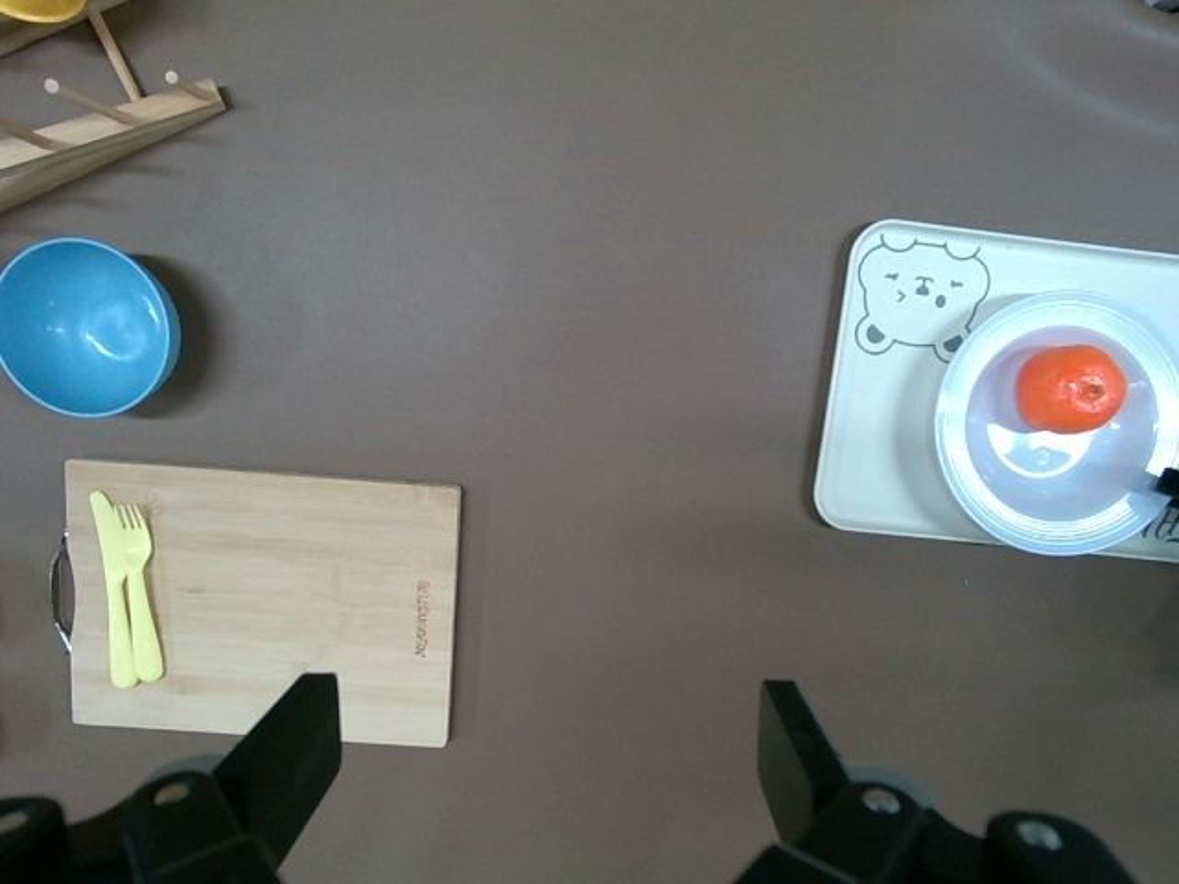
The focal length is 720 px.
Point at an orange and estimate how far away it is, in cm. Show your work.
Pixel: (1069, 391)
Endpoints: (1071, 345), (1071, 433)
Size in the image = 433 − 345 = 88 px
Physical size ≈ 7.2 cm
Depth = focal length × physical size ÷ size in the image = 720 × 7.2 ÷ 88 = 58.9 cm
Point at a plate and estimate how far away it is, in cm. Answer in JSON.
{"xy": [995, 479], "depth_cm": 63.1}
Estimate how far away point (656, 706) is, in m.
0.652
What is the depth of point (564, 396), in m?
0.610
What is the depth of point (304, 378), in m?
0.601
